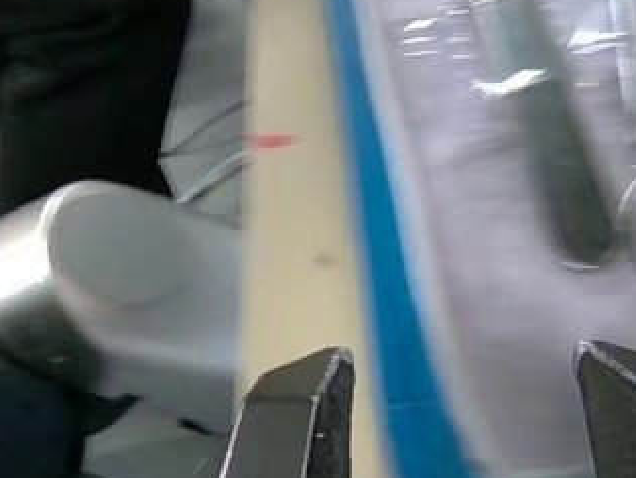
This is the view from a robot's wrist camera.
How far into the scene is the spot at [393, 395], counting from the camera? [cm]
11.2 centimeters

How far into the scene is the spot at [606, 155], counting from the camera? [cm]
12.2 centimeters

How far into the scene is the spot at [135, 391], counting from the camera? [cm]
32.5 centimeters

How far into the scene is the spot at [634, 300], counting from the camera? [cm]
10.6 centimeters

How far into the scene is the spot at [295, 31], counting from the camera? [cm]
17.4 centimeters

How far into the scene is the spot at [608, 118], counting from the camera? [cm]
12.6 centimeters

